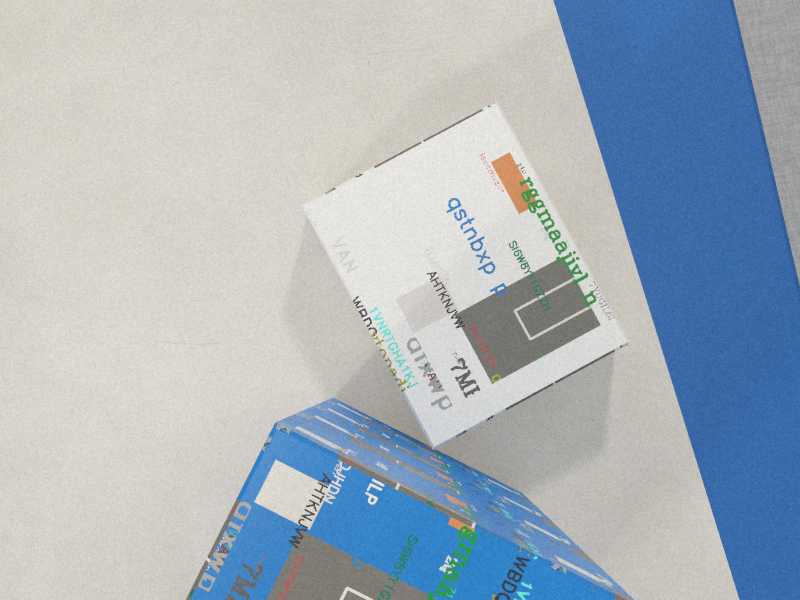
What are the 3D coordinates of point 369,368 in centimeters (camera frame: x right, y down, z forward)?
(-1.0, 2.3, 40.3)

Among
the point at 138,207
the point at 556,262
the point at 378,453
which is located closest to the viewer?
the point at 378,453

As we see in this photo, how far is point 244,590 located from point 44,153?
24.4cm

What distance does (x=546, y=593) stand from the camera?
20.4 centimetres

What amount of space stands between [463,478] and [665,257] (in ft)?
0.43

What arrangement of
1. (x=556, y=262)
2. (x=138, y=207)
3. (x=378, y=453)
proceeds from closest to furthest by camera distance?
(x=378, y=453) → (x=556, y=262) → (x=138, y=207)

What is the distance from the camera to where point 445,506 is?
0.688 feet

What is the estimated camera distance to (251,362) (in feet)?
1.32

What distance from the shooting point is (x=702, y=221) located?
40.7cm

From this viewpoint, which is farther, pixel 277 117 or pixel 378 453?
pixel 277 117

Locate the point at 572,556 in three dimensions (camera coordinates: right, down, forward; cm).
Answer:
(3.4, 5.1, 24.0)

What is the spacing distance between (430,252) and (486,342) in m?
0.03

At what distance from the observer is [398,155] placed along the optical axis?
38.1cm

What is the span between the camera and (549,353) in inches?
14.87

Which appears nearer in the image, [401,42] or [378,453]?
[378,453]

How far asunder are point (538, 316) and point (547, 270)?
0.01 meters

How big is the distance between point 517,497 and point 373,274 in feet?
0.27

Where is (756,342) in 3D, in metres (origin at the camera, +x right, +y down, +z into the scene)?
(0.120, 0.014, 0.405)

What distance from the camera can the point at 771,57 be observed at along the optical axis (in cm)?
104.3

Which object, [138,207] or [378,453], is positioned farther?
[138,207]

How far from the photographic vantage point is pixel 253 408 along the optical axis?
15.83 inches

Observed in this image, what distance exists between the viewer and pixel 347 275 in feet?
1.24

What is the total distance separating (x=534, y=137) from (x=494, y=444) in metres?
0.10
